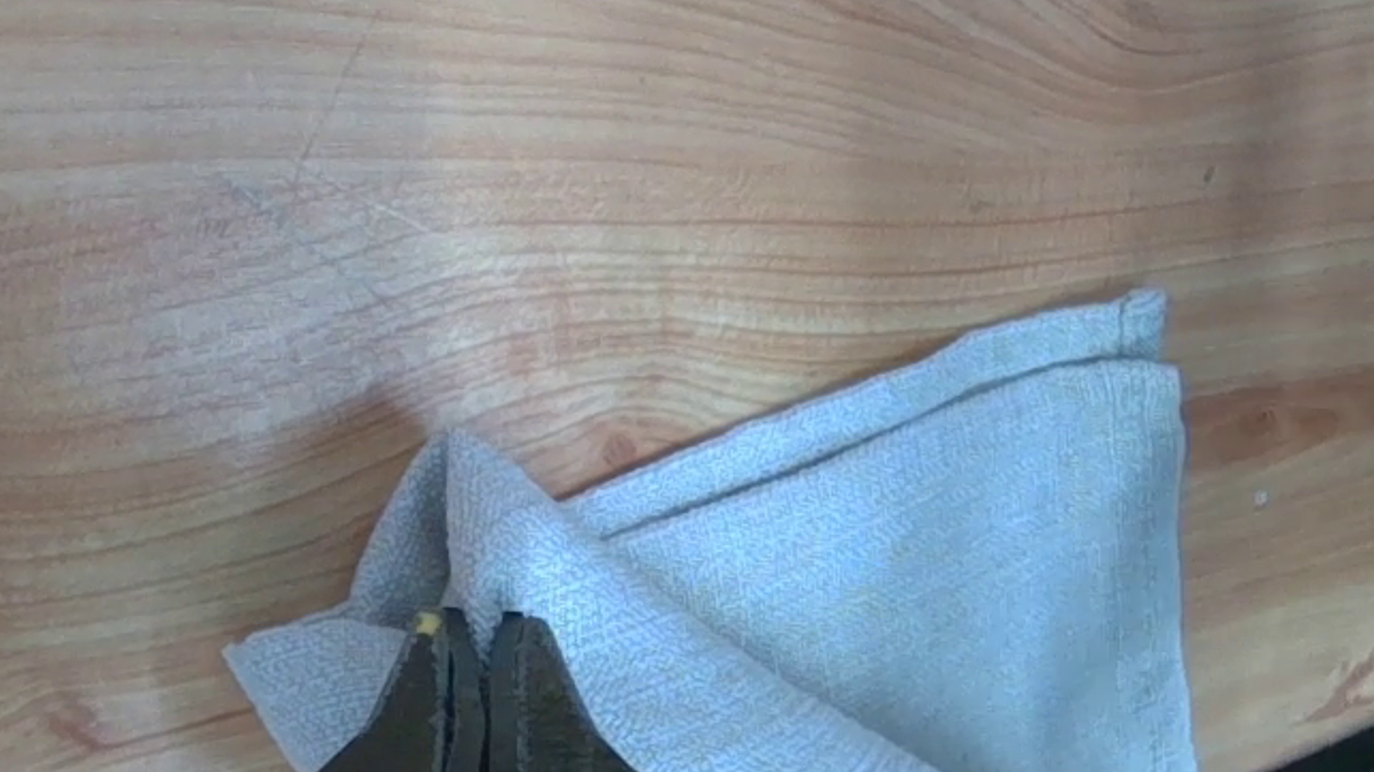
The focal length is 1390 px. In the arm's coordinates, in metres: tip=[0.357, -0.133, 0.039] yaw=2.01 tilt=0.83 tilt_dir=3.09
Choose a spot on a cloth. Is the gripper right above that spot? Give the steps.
Cloth: at (860, 599)
Spot straight below the gripper: (382, 591)
Error right in the picture: about 0.079 m
Error up in the picture: about -0.010 m
Picture right, in the arm's axes = (cos(yaw), sin(yaw)) = (cos(2.01), sin(2.01)) = (-0.425, 0.905)
Picture up, in the arm's axes = (-sin(yaw), cos(yaw)) = (-0.905, -0.425)
Move = error right * picture right + error up * picture up = 0.079 * (-0.425, 0.905) + (-0.010) * (-0.905, -0.425) = (-0.025, 0.076) m
Target = tip + move = (0.357, -0.133) + (-0.025, 0.076) = (0.332, -0.057) m
Distance to move = sqrt((-0.025)^2 + 0.076^2) = 0.080 m
Lined up (within 0.02 m)? 0.080 >= 0.02, so no
